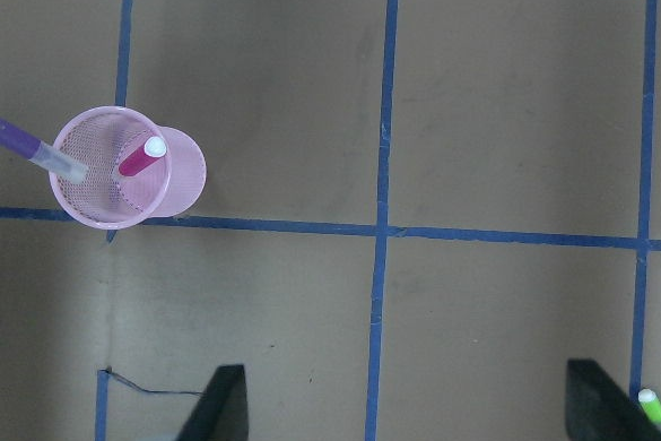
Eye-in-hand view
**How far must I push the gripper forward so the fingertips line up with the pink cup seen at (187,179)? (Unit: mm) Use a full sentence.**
To be level with the pink cup seen at (187,179), the gripper must still advance 276 mm.

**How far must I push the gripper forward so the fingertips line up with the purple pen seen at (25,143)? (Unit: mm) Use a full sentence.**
To be level with the purple pen seen at (25,143), the gripper must still advance 171 mm.

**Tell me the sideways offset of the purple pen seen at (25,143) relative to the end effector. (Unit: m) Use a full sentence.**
The arm's lateral step to align the jaws with the purple pen seen at (25,143) is 0.222 m left.

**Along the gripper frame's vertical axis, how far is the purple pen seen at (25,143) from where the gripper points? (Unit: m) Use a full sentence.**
The gripper's vertical error to the purple pen seen at (25,143), expressed in its own frame, is 0.065 m up.

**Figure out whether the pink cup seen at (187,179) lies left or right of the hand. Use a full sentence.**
Compared with the jaws, the pink cup seen at (187,179) is off to the left.

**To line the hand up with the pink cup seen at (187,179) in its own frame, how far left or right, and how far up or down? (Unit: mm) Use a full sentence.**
The in-plane displacement from the gripper axis to the pink cup seen at (187,179) amounts to 158 mm left and 32 mm up.

